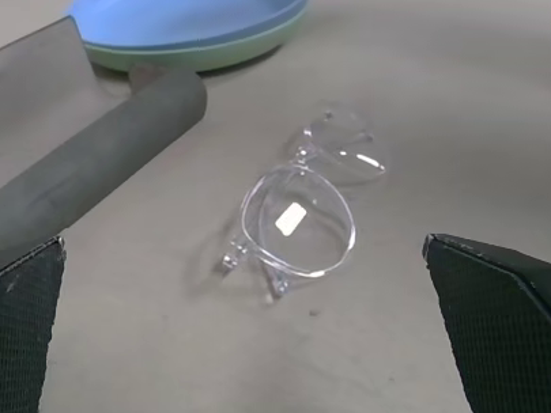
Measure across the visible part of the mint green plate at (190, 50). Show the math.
Physical size ≈ 13.1 cm
Opposite edges: (101, 65), (291, 35)
Apparent size = √((291 − 101)² + (65 − 35)²) = 192 px
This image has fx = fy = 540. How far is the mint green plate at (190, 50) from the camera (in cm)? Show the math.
Distance = focal length × physical size ÷ apparent size = 540 × 13.1 ÷ 192 = 36.8 cm
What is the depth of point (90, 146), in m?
0.26
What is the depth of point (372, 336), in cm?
17.9
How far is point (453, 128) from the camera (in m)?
0.27
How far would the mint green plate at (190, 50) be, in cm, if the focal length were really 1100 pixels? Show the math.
Distance = focal length × physical size ÷ apparent size = 1100 × 13.1 ÷ 192 = 75.1 cm
